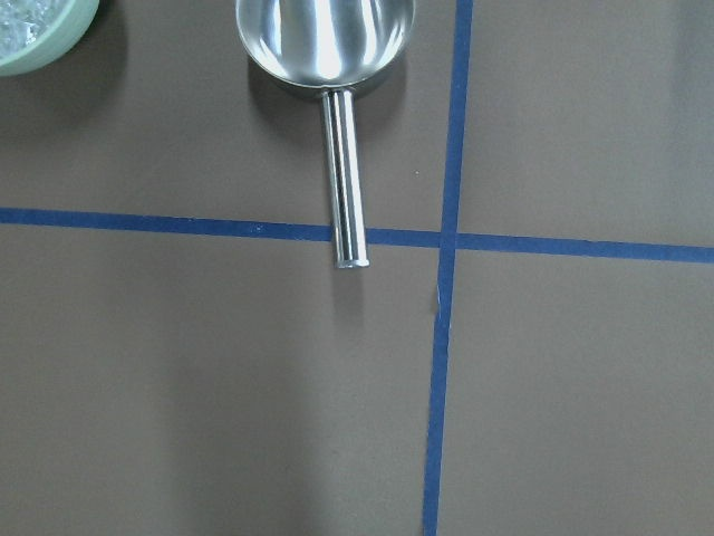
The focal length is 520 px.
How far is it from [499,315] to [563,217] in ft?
0.238

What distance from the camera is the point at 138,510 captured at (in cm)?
32.8

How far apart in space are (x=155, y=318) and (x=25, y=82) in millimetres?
166

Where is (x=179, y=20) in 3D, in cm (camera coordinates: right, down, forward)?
(-10.9, -15.0, 31.4)

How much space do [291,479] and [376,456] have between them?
2.20 inches

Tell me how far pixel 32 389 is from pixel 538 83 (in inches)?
14.49

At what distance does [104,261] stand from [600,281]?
309mm

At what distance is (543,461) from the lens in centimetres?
32.6

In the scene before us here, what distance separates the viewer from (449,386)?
32.4 centimetres

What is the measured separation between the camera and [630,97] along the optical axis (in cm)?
31.6

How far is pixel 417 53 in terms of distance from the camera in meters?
0.314

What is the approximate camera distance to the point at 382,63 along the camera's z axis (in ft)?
0.938

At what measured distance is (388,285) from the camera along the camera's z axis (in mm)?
321

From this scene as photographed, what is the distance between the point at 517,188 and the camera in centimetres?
31.8

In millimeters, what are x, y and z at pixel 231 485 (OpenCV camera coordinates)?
(-81, 139, 327)

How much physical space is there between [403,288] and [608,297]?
128 millimetres

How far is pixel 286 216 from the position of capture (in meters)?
0.319

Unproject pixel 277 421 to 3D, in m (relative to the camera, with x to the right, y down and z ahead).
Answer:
(-0.051, 0.098, 0.325)
